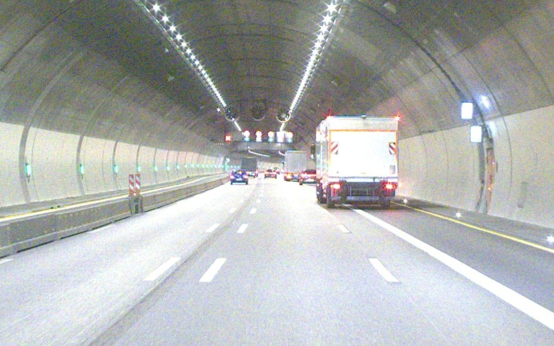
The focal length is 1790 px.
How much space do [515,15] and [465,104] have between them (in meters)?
22.8

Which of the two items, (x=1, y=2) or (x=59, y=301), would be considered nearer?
(x=59, y=301)

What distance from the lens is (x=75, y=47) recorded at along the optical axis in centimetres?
6377

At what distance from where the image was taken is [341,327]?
17.0 metres

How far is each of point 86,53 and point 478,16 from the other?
2396cm

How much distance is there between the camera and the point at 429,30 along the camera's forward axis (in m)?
57.8

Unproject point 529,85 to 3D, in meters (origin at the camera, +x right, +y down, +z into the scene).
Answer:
(6.65, -2.29, 47.25)

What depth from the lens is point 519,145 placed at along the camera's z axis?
178 ft

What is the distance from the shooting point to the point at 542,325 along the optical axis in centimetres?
1777

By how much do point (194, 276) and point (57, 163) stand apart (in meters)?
51.0

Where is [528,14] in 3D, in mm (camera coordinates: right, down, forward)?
(5658, -3549, 40268)

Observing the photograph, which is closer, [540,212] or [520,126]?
[540,212]

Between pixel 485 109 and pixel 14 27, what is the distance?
15639mm

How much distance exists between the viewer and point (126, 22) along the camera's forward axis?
219 ft

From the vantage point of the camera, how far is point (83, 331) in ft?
52.6

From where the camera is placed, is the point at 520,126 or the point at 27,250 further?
the point at 520,126

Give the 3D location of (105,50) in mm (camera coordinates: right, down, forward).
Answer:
(-6759, -4766, 70713)

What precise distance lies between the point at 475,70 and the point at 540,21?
16.5m

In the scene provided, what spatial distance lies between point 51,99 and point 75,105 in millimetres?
7282

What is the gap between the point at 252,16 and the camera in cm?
7870

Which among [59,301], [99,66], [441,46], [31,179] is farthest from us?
[99,66]

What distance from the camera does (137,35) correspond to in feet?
239

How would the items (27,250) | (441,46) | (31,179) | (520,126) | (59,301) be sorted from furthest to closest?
(31,179), (441,46), (520,126), (27,250), (59,301)
